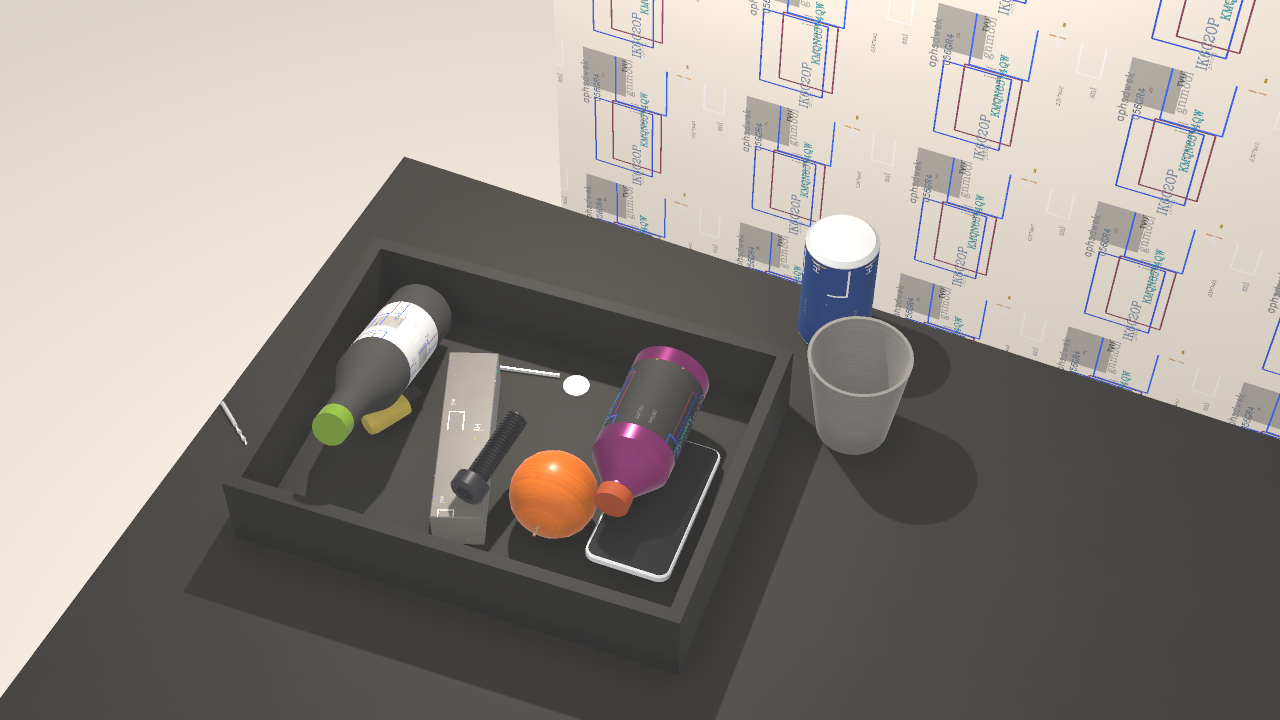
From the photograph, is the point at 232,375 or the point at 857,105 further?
the point at 232,375

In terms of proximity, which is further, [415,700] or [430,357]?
[430,357]

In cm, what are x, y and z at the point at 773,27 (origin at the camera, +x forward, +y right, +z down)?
(224.2, 14.4, -35.8)

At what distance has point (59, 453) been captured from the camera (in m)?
2.616

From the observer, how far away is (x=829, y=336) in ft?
5.939

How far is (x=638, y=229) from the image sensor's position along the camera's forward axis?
2.573 meters

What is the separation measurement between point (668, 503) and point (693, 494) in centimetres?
2.4

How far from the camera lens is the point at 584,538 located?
1.770 meters

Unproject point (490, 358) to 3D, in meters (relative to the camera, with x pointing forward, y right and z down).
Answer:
(1.850, -0.133, -0.001)

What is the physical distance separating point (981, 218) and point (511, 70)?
3.257 feet

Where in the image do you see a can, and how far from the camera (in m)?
(837, 272), 1.821 m

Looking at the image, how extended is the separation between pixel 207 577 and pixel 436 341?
0.952 feet

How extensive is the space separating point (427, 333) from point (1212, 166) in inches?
33.19

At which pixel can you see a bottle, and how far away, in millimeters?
(647, 426), 1735 millimeters

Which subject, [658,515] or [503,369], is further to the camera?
[503,369]

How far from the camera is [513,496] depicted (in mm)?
1736

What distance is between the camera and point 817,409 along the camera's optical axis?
1809mm

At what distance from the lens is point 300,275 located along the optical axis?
281.4 centimetres

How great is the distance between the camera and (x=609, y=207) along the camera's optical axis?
8.420ft
